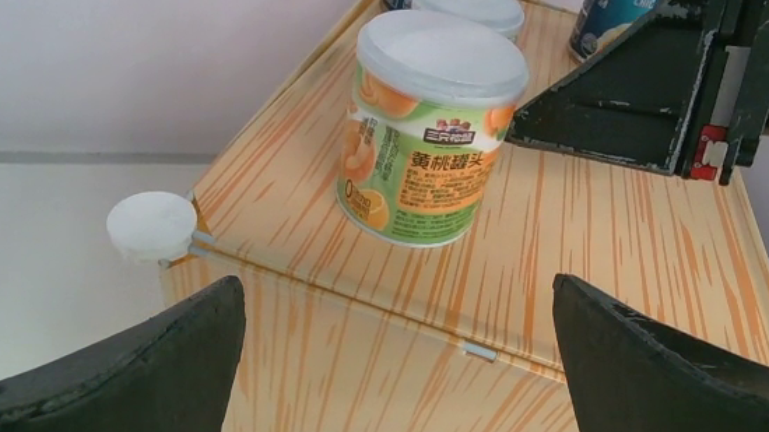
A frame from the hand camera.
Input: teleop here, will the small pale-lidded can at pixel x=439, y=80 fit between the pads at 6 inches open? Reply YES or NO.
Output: YES
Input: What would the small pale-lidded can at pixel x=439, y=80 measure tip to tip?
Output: 4.3 inches
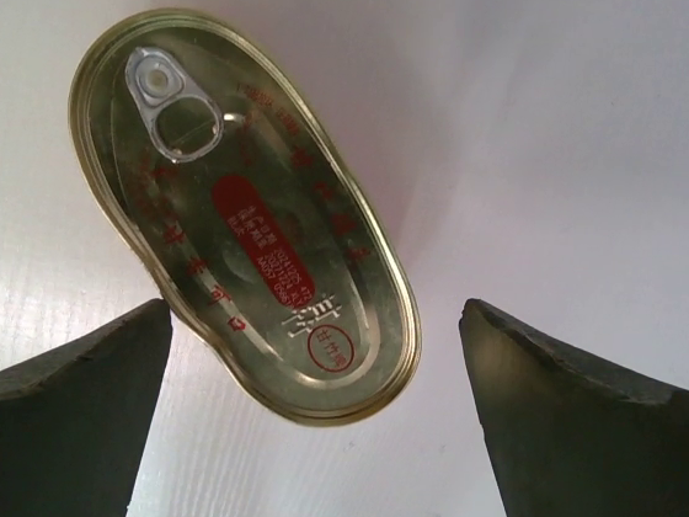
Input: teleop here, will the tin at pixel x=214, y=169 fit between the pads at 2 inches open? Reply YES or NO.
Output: NO
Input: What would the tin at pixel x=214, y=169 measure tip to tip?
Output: 5.8 inches
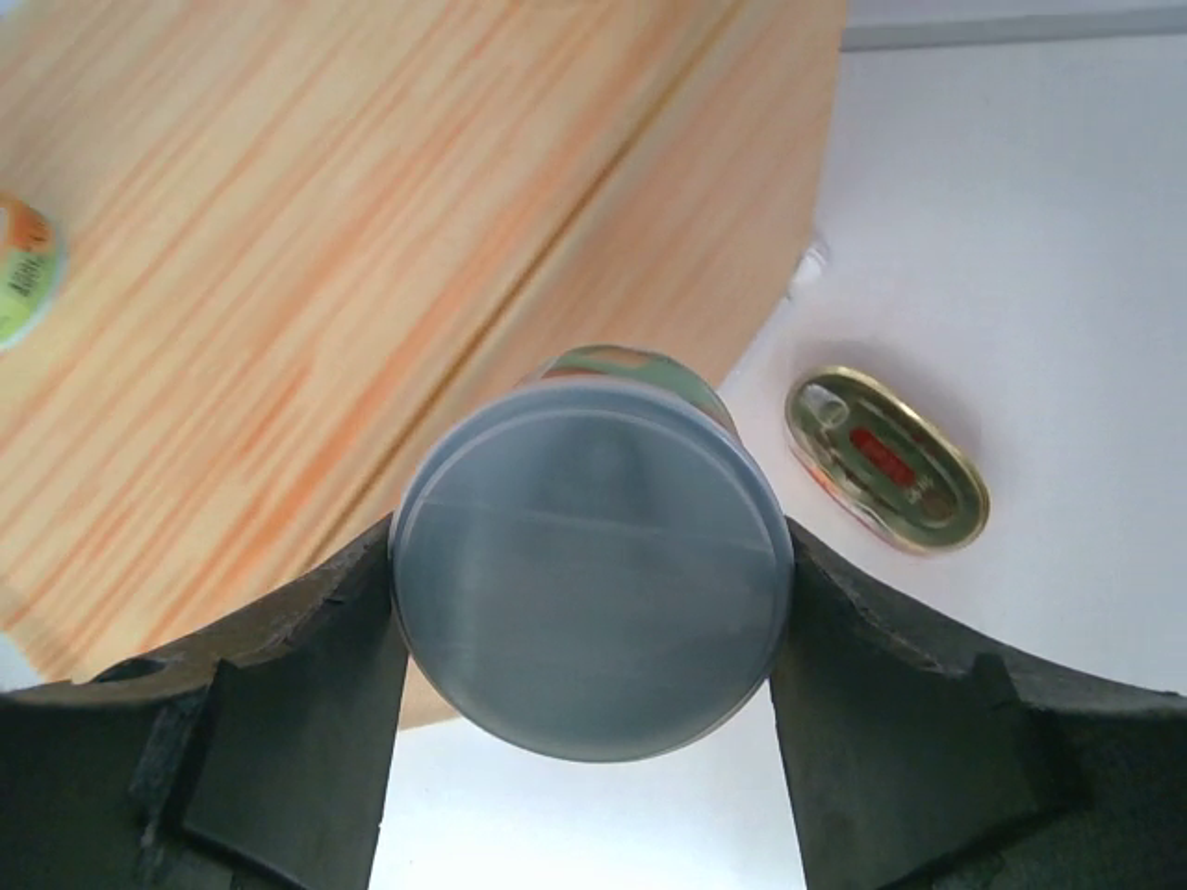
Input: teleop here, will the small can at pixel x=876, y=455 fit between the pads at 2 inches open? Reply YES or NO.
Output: NO
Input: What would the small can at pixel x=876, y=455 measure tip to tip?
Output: 5.7 inches
